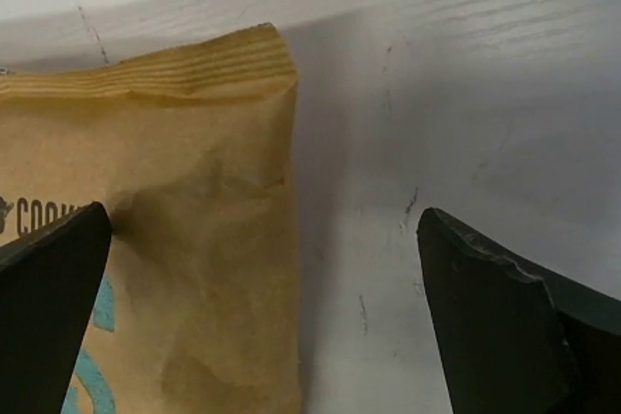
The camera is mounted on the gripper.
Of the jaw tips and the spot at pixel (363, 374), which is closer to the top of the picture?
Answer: the jaw tips
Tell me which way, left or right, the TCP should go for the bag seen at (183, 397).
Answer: left
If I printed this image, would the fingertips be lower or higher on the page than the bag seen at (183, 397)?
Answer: higher
